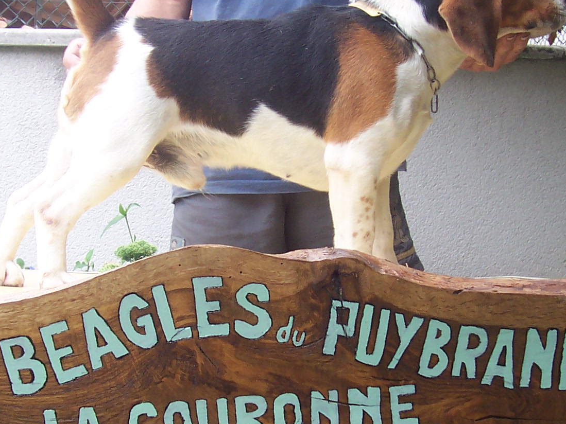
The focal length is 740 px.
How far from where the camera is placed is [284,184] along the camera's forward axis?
1.80 metres

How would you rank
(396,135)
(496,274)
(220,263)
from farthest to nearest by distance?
1. (496,274)
2. (396,135)
3. (220,263)

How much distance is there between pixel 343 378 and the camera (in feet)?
3.70

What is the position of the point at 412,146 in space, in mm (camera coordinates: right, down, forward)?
(245, -123, 1411)

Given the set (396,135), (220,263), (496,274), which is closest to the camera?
(220,263)

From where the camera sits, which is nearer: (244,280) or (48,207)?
(244,280)

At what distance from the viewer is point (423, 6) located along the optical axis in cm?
137

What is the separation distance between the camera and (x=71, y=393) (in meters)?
1.10

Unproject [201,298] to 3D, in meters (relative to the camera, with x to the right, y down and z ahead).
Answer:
(-0.12, 0.13, 1.09)

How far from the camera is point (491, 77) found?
4385mm

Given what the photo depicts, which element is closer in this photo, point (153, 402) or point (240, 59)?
point (153, 402)

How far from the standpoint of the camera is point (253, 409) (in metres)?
1.12

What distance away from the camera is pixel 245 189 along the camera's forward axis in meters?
1.80

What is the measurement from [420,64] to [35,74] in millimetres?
3184

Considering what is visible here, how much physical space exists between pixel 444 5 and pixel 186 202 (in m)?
0.85

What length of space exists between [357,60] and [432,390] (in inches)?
23.6

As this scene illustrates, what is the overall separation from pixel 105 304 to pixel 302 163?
491mm

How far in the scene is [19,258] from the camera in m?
3.96

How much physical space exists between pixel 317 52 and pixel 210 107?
0.74 feet

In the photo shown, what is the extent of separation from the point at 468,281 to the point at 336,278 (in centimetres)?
21

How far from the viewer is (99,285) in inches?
42.8

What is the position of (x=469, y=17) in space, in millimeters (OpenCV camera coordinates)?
(323, -337, 1299)

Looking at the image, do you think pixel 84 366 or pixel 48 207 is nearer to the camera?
pixel 84 366
